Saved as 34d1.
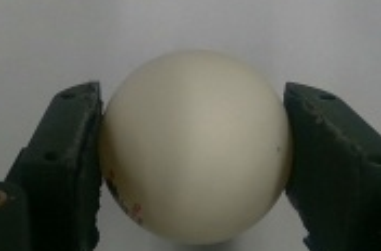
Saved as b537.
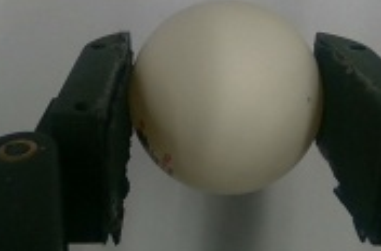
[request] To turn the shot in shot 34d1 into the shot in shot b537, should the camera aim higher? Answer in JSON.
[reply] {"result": "no"}
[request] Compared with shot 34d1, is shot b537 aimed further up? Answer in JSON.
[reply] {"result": "no"}
